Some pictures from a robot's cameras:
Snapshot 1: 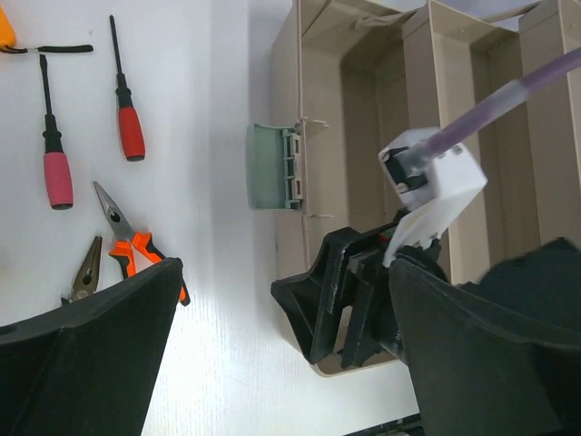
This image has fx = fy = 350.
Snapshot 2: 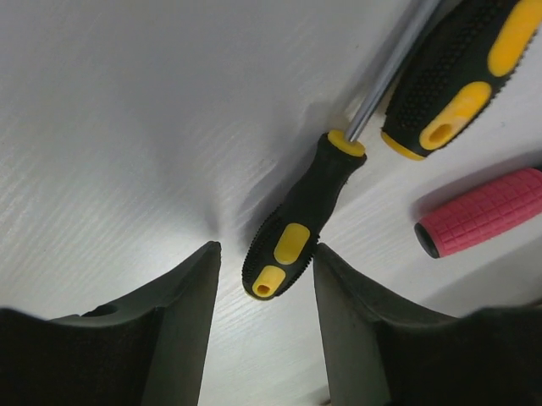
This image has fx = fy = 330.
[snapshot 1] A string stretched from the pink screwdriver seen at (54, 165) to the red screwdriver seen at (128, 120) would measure 8.4 cm.
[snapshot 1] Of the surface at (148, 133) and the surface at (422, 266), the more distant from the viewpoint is the surface at (148, 133).
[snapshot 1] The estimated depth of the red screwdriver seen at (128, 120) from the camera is 37.4 cm.
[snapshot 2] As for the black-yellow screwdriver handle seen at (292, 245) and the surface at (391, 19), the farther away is the black-yellow screwdriver handle seen at (292, 245).
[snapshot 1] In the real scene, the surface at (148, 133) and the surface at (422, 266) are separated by 33.1 cm, point to point.
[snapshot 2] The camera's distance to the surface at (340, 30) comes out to 9.7 cm.
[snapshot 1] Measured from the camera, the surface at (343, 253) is 19.3 cm away.
